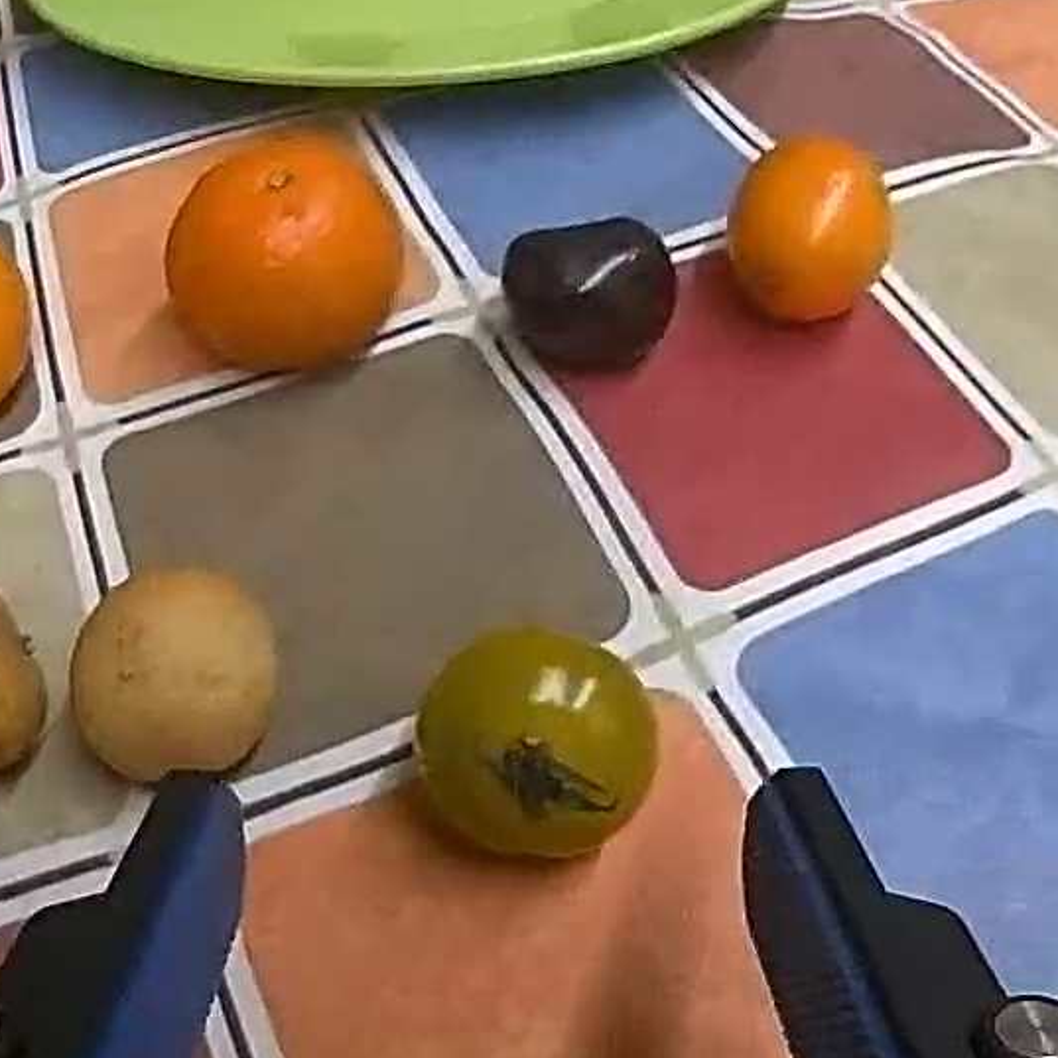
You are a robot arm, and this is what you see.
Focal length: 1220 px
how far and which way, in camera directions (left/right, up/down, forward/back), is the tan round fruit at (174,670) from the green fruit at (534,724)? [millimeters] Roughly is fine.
left 44 millimetres, up 5 millimetres, forward 7 millimetres

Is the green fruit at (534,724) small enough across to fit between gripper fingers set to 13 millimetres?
no

